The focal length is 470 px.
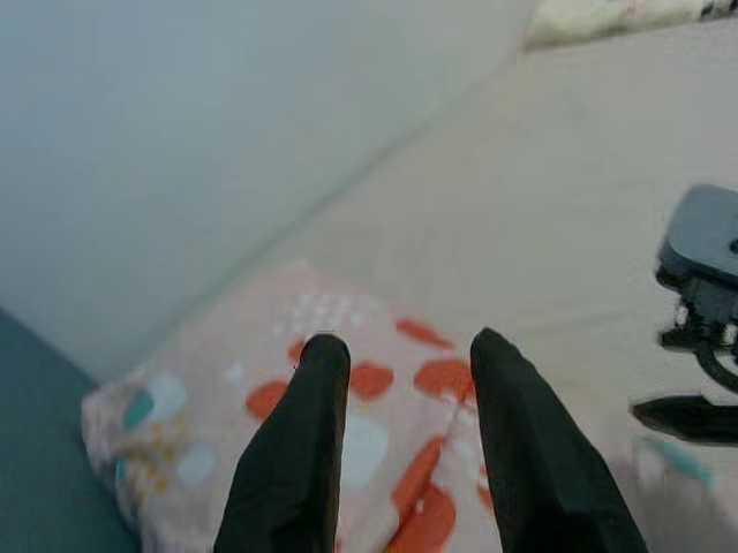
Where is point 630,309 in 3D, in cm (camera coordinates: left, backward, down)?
(-28.5, -51.5, 3.8)

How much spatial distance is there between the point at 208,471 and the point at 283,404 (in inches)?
13.44

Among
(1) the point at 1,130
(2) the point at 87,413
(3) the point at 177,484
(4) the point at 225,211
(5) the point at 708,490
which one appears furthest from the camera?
(4) the point at 225,211

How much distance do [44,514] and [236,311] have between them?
0.795ft

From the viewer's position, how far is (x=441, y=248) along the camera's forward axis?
2.352ft

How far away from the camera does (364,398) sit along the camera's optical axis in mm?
372

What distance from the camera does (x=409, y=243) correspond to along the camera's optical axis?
756 mm

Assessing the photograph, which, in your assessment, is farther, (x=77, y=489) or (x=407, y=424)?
(x=77, y=489)

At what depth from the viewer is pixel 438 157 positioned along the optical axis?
3.020 ft

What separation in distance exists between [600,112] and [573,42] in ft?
1.25

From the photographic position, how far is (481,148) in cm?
88.8

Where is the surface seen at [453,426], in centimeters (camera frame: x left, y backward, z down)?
(-5.8, -33.3, 10.8)

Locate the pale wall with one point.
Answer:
(208,137)

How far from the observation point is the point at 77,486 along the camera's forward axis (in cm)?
42.2

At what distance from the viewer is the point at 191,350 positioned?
491mm

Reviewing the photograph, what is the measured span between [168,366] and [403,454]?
284 millimetres

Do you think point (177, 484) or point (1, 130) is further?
point (1, 130)

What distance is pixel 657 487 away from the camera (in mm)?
284
